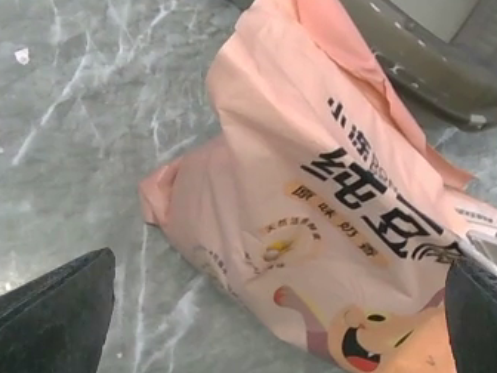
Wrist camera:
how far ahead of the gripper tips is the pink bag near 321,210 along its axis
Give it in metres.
0.068 m
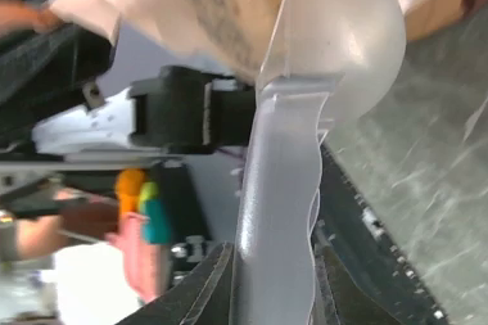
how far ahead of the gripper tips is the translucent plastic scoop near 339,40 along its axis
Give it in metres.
0.061 m
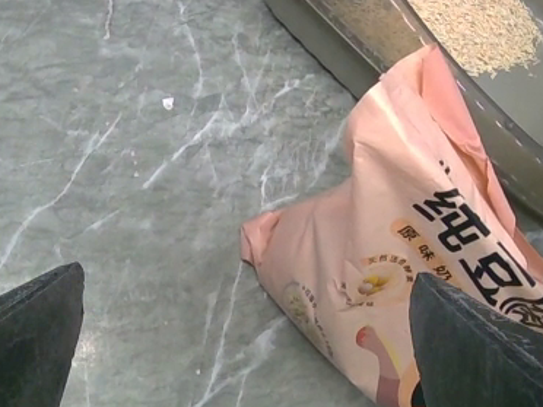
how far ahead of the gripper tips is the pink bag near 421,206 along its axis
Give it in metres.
0.078 m
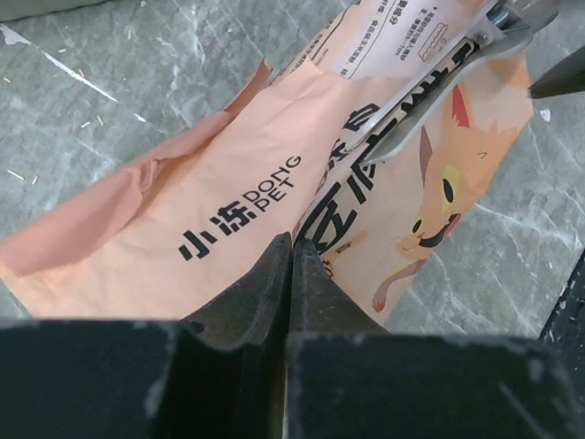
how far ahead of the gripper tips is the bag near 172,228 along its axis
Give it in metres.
0.016 m
